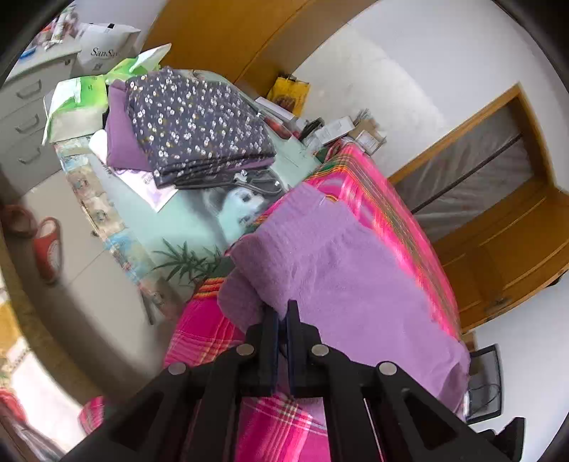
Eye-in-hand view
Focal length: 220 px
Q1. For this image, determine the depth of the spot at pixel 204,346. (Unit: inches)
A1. 5.3 in

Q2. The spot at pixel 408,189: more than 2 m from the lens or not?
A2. no

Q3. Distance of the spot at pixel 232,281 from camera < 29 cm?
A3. yes

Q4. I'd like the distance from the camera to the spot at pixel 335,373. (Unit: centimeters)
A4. 6.6 cm

